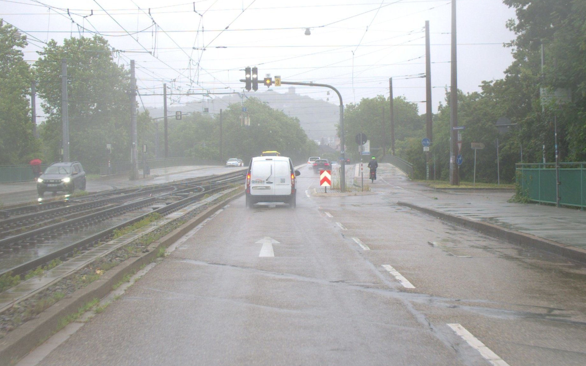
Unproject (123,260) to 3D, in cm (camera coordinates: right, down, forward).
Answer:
(-230, 105, 1489)

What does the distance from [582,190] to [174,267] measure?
58.6 ft

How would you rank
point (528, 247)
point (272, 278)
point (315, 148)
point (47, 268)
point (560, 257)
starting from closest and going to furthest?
point (47, 268) < point (272, 278) < point (560, 257) < point (528, 247) < point (315, 148)

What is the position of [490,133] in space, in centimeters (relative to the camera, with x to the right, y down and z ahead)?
(1315, -331, 7312)

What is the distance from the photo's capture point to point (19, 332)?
29.6 ft

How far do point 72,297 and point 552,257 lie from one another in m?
9.44

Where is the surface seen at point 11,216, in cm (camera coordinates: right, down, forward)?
(-814, 97, 3156)

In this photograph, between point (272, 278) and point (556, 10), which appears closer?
point (272, 278)

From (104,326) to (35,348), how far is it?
1468 millimetres

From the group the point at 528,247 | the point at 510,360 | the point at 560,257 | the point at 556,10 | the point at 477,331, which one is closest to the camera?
the point at 510,360

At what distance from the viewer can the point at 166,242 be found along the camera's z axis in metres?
18.7

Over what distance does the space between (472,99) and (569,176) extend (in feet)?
156

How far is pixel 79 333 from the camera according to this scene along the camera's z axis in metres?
9.78

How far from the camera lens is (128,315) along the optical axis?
36.1ft

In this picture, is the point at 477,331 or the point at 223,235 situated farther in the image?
the point at 223,235

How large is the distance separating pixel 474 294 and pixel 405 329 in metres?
2.73

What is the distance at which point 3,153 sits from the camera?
3099 inches

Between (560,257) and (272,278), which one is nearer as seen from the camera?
(272,278)

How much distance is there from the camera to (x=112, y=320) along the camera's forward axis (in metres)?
10.6

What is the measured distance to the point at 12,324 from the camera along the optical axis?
9.58 metres

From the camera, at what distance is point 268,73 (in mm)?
53751

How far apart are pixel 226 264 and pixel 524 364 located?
871cm

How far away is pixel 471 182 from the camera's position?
7308 centimetres
